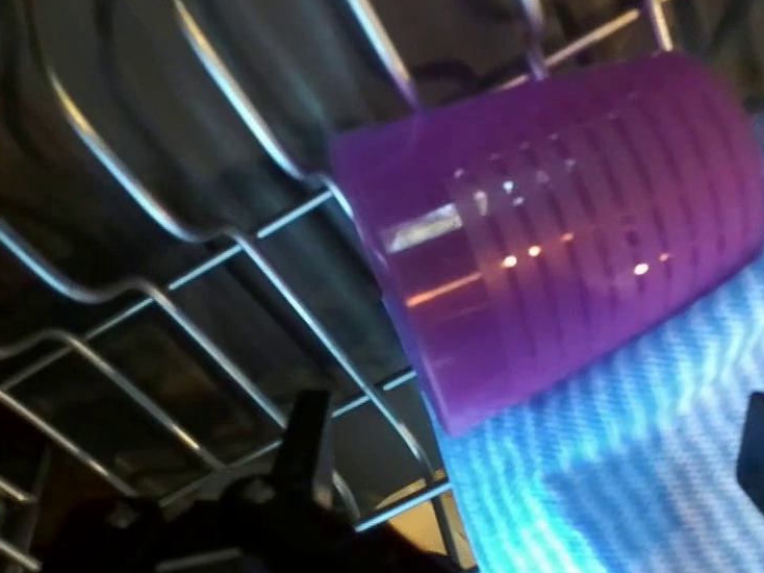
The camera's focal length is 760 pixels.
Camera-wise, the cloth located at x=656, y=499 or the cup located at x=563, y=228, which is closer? The cup
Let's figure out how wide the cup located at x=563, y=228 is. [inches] ~2.5 inches
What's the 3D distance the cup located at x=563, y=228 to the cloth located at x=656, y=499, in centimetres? ~7.3 centimetres
